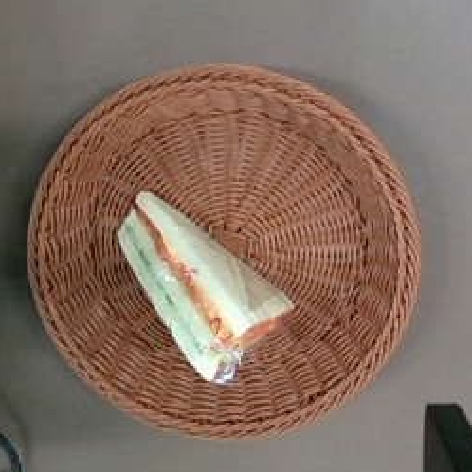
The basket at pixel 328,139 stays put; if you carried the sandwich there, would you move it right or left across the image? Right
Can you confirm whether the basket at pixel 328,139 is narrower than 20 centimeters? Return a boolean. False
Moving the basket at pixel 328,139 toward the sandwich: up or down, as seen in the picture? Down
